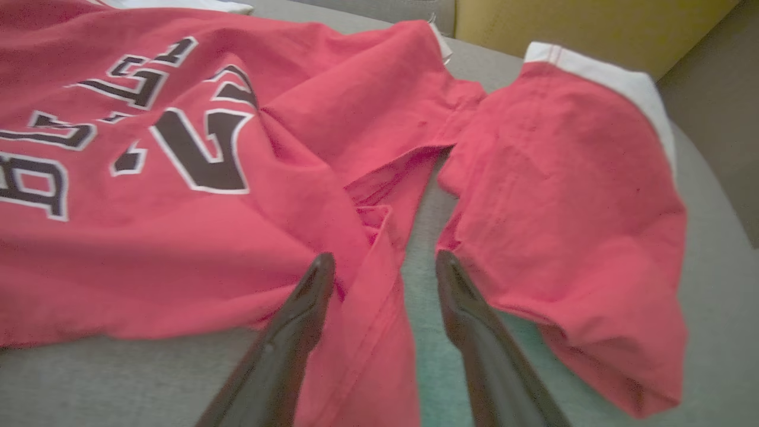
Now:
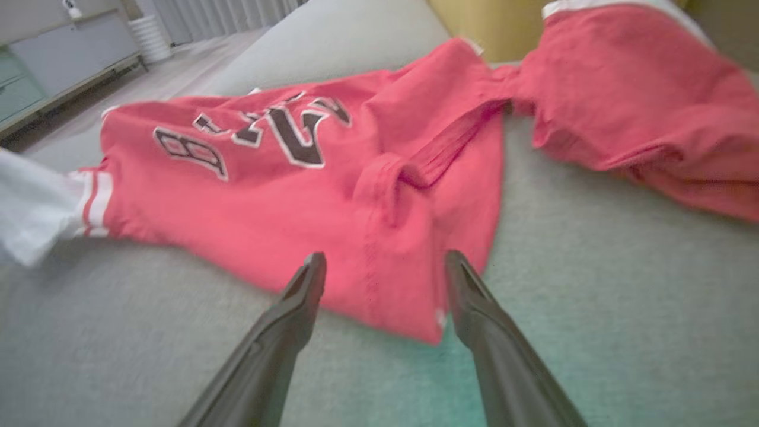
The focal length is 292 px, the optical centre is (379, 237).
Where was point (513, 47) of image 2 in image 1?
[507, 23]
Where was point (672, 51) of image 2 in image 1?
[634, 172]
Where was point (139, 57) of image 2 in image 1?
out of view
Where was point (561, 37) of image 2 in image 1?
[529, 105]
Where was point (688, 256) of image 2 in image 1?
hidden
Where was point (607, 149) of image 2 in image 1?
[507, 283]
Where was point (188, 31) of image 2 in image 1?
out of view
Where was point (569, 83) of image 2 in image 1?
[504, 188]
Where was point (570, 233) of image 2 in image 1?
[434, 359]
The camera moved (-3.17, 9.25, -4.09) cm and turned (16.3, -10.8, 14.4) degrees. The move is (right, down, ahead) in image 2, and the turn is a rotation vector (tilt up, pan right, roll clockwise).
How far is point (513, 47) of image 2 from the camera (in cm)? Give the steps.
In image 1: (507, 23)
Lens distortion: small
Corrected for the turn = (507, 23) rotated by (-16.3, 10.8, -14.4) degrees = (506, 92)
Disparity in y = 92 − 47 = 45 px
Pixels from centre = 92 − 237 = -145 px
Depth = (focal length × move down − pixels from centre × move ahead) ÷ disparity = (292 × 9.25 − (-145) × (-4.09)) ÷ 45 = (2701 − 593.05) ÷ 45 = 2107.95 ÷ 45 = 46.8 cm
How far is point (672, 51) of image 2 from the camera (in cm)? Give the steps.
In image 1: (634, 172)
Lens distortion: too large to triangulate
Depth ≈ 18.4 cm
